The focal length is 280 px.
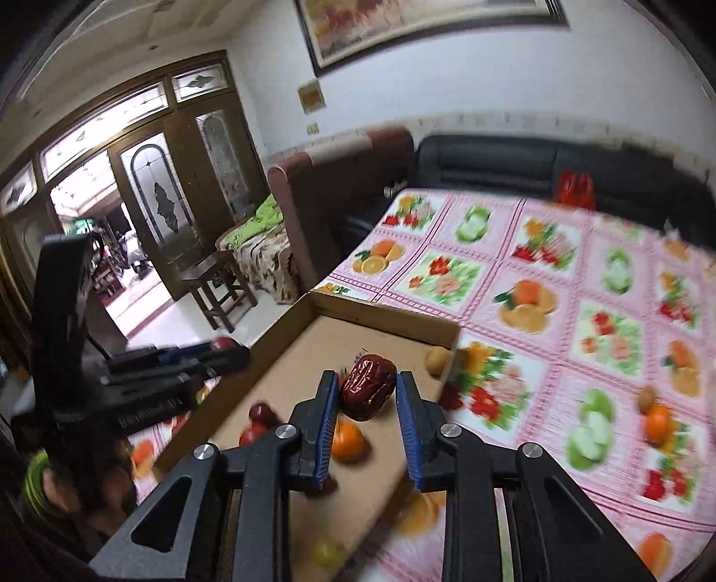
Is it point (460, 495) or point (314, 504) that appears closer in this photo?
point (460, 495)

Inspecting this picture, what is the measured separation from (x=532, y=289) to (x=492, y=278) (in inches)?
2.30

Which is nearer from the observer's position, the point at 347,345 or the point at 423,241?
the point at 347,345

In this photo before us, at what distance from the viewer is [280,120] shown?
2286 millimetres

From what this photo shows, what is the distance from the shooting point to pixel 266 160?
281.0 cm

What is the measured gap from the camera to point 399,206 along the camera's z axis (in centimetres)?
49.8

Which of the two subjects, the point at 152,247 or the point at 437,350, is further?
the point at 152,247

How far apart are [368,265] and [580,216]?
0.366 m

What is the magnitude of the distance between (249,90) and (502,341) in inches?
139.38

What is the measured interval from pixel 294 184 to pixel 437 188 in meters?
0.770

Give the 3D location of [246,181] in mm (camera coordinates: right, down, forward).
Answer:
(-1414, -1504, 2802)

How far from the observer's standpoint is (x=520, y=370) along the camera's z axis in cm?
23.9

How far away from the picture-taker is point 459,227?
1.362 feet

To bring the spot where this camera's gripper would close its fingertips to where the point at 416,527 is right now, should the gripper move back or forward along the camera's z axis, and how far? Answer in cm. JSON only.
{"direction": "forward", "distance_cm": 2.6}

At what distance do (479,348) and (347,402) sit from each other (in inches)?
8.10

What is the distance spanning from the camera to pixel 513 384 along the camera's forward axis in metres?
0.230

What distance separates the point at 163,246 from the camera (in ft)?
7.481

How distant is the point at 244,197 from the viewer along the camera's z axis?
2.859 m

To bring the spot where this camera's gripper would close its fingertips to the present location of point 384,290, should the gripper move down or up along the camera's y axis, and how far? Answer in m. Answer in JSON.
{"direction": "up", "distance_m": 0.061}

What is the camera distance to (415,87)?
133.4 cm

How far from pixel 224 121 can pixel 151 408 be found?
341.5 centimetres

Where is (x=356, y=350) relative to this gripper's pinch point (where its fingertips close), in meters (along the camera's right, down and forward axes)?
(-0.011, 0.011, 0.177)

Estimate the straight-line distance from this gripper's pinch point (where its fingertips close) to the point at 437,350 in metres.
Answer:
0.142

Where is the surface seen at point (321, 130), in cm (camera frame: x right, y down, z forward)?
(-38.8, -158.5, 206.7)

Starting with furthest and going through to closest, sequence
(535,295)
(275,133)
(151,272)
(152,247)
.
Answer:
(151,272) → (275,133) → (152,247) → (535,295)

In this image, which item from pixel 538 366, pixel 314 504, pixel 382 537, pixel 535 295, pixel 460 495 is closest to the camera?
pixel 460 495

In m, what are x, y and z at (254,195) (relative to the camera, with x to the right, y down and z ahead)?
(-1.346, -1.373, 2.961)
